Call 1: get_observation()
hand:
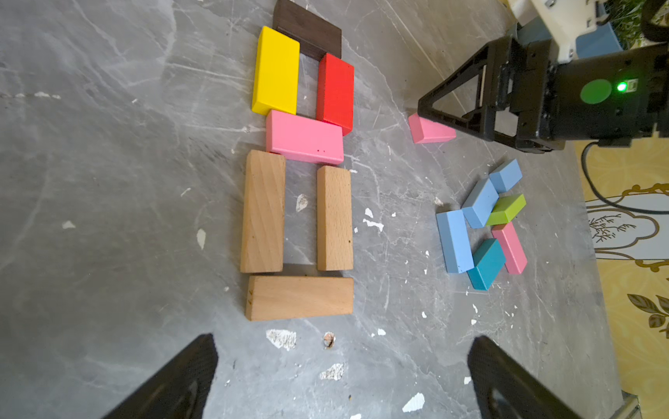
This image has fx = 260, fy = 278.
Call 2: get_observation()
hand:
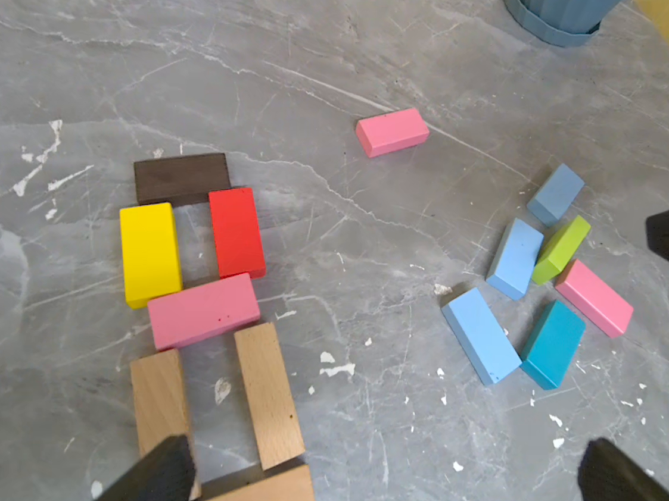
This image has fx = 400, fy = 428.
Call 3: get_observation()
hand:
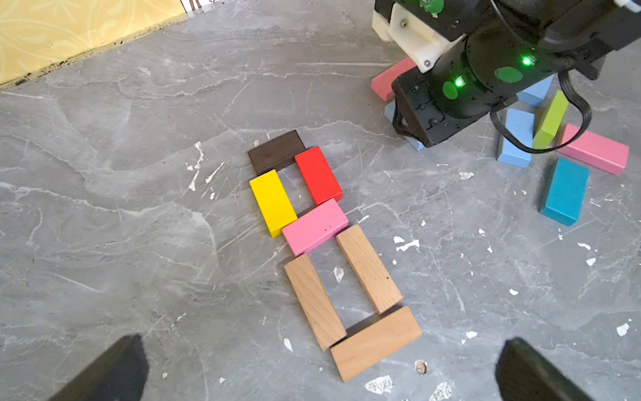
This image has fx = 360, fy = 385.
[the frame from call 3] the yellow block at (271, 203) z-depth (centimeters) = 36.9
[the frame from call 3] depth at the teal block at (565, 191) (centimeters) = 35.7
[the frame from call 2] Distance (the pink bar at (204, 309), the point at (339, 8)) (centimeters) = 32.2
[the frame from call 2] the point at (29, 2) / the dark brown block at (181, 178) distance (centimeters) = 20.6
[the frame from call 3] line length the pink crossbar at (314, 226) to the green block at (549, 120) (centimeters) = 26.3
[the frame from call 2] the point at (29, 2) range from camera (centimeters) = 34.5
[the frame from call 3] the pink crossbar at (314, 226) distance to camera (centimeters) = 35.5
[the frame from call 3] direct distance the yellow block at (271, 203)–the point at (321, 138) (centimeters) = 9.7
